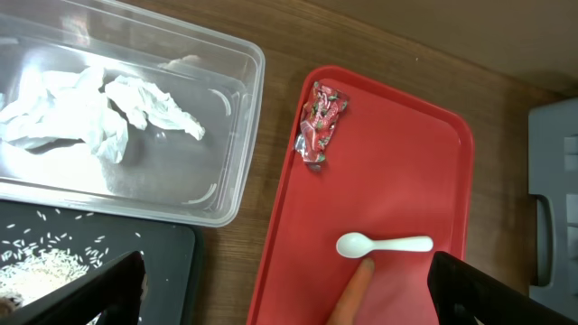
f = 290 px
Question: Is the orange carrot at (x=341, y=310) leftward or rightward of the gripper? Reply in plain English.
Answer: Right.

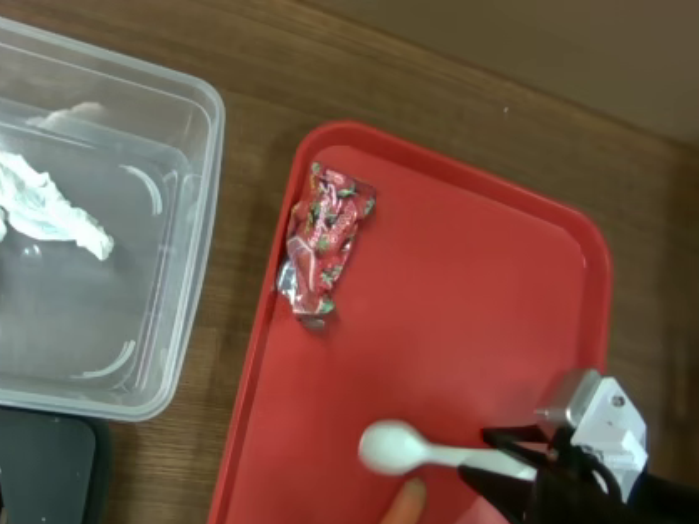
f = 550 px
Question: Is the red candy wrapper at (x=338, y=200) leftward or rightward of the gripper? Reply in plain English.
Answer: Right.

